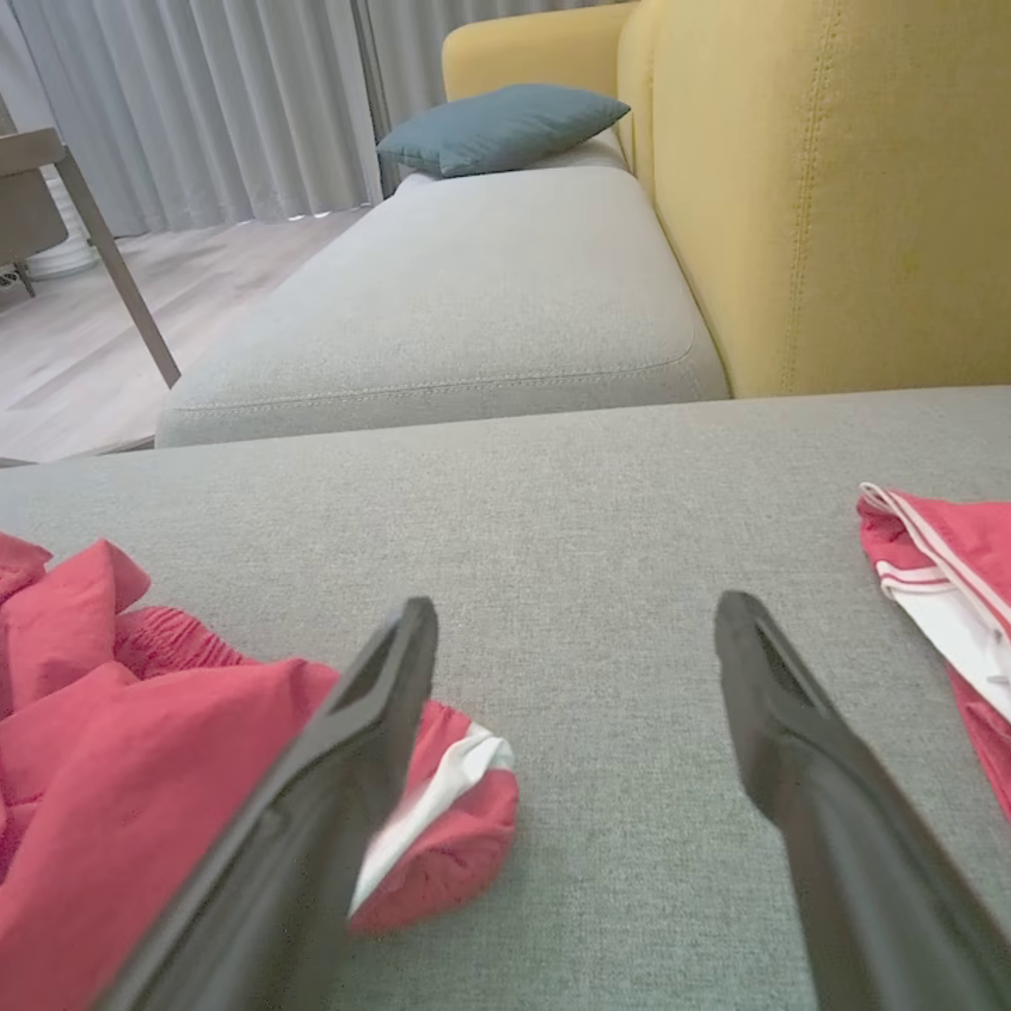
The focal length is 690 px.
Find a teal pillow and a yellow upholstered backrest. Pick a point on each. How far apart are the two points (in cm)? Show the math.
Teal pillow: at (480, 135), depth ≈ 150.8 cm
Yellow upholstered backrest: at (917, 159), depth ≈ 45.5 cm
Difference in the image plane ≈ 79.0 cm
Depth difference = 150.8 - 45.5 = 105.3 cm
Total distance = √(difference in the image plane² + depth difference²) = √(79.0² + 105.3²) = 131.6 cm
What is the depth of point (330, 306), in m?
0.75
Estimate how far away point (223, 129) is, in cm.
330.9
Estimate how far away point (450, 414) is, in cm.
62.8
